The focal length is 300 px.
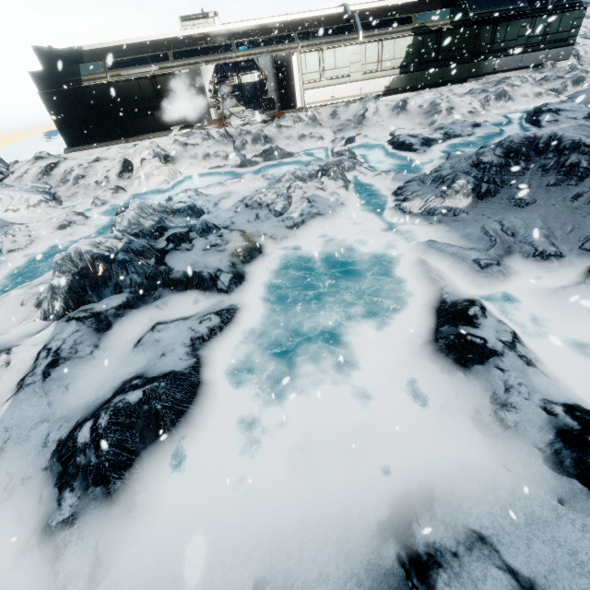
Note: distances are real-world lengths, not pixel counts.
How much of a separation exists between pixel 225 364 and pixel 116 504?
2145mm

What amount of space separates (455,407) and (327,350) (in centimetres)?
197

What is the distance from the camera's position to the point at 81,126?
1695 centimetres

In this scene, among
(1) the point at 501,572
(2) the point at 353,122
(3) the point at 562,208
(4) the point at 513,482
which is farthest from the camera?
(2) the point at 353,122

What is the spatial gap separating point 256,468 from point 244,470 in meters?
0.15

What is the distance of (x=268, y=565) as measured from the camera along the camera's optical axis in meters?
2.74

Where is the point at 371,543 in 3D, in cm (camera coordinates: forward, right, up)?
(274, 72, -231)

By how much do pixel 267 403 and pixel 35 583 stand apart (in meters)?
2.86

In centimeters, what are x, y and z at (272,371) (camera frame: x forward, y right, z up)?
(474, -36, -122)

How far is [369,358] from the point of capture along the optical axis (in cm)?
462

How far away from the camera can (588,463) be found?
2.89 metres

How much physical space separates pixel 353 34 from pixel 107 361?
21.4 m

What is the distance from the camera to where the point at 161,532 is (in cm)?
314

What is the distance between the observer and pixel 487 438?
337 cm

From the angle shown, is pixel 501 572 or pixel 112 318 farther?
pixel 112 318

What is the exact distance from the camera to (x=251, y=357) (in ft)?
16.4

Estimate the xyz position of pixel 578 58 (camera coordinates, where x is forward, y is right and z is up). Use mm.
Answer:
(20375, 19579, 16332)

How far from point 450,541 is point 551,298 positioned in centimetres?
425

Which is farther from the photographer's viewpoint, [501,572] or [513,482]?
[513,482]

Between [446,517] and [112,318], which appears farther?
[112,318]

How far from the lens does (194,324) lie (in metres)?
5.18

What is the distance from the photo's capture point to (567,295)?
4867 millimetres

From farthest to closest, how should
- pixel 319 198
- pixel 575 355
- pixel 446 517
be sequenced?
1. pixel 319 198
2. pixel 575 355
3. pixel 446 517
